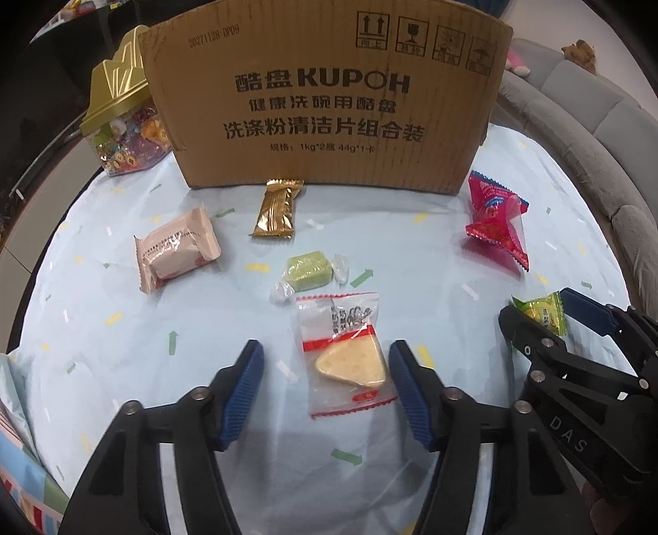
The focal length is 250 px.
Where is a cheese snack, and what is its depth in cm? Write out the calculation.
Pixel: (344, 354)
Edge pixels: (302, 358), (380, 348)
Size in the image = √((380 - 302)² + (358 - 348)²) = 79 px
True size ≈ 3.8 cm
Depth = focal length · true size / size in the image = 250 · 3.8 / 79 = 12.0 cm
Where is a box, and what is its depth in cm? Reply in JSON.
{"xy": [325, 95], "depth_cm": 12.3}
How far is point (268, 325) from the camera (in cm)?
13.3
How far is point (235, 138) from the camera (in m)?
0.150
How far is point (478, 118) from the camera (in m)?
0.119
